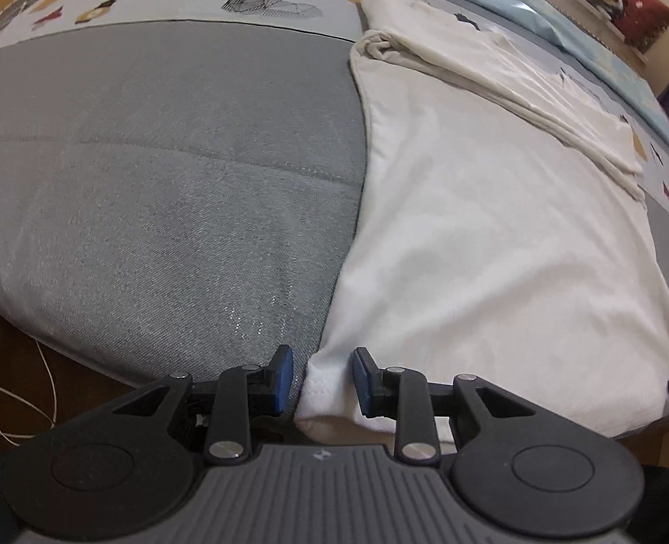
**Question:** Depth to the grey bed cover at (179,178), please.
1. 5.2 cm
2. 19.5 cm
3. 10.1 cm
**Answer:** 2

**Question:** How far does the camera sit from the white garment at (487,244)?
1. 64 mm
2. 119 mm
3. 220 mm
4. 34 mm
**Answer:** 3

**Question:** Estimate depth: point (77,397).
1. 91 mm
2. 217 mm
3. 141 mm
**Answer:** 3

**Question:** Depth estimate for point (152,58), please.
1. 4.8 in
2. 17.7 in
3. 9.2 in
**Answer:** 3

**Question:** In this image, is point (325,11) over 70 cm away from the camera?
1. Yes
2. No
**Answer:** 2

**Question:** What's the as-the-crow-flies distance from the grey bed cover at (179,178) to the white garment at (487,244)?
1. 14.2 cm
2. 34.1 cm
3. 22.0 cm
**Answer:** 3

